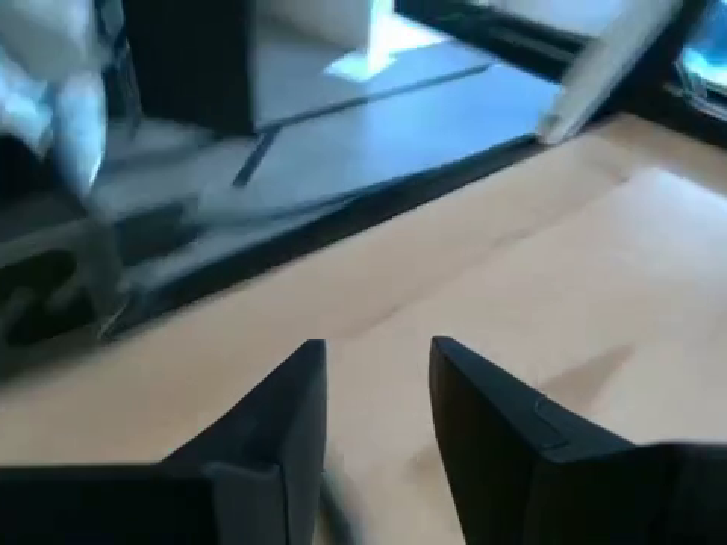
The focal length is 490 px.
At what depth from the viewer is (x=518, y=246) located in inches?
9.98

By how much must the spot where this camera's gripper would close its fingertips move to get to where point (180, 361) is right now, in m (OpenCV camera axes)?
(-0.070, 0.013, 0.066)

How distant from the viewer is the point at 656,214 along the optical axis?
0.293 m

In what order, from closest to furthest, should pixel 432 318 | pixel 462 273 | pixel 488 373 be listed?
1. pixel 488 373
2. pixel 432 318
3. pixel 462 273

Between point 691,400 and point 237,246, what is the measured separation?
0.638ft

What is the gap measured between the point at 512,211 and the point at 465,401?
0.213m

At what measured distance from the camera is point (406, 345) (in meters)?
0.196

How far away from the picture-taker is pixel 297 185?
267mm

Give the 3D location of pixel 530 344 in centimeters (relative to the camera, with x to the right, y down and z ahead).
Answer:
(6.7, 2.9, 20.5)

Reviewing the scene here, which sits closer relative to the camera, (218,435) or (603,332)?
(218,435)

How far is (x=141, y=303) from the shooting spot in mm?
189

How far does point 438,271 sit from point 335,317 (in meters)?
0.057

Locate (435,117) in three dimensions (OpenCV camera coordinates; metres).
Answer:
(0.050, -0.110, 0.355)

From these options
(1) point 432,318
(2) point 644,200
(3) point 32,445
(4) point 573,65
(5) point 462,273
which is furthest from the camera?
(4) point 573,65

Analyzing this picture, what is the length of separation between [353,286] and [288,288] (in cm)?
2.8

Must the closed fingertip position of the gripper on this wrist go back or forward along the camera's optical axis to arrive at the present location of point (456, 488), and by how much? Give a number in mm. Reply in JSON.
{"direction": "back", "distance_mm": 22}

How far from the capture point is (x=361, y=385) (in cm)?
17.9

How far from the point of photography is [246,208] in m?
0.246

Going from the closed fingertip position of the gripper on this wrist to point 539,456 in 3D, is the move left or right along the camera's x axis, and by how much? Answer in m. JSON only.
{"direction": "right", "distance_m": 0.018}

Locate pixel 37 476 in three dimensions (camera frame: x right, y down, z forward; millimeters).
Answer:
(-24, 15, 34)

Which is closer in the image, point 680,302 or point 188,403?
point 188,403

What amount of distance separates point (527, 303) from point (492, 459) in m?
0.161

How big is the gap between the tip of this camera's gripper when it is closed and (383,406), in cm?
7.0

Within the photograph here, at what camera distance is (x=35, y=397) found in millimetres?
158

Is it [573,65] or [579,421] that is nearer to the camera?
[579,421]

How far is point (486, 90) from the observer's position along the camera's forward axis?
1.325ft

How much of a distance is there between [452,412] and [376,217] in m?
0.176
